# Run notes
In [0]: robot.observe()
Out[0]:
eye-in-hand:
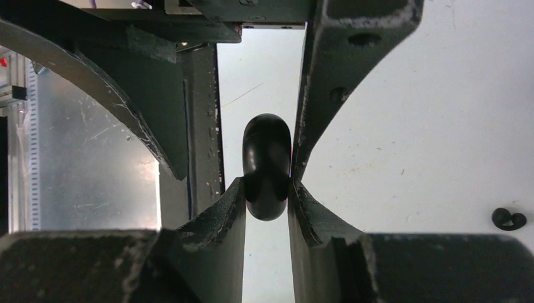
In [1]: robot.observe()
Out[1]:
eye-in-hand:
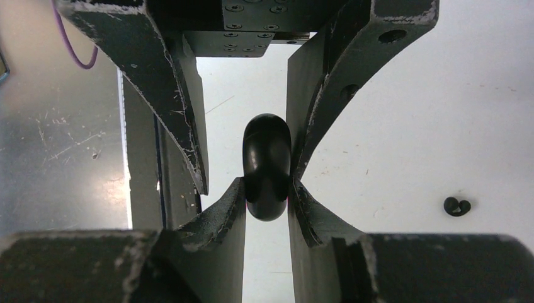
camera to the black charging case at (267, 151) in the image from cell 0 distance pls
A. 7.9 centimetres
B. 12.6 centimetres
B
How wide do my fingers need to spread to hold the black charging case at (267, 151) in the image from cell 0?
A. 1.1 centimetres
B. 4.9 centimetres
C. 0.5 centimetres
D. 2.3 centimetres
D
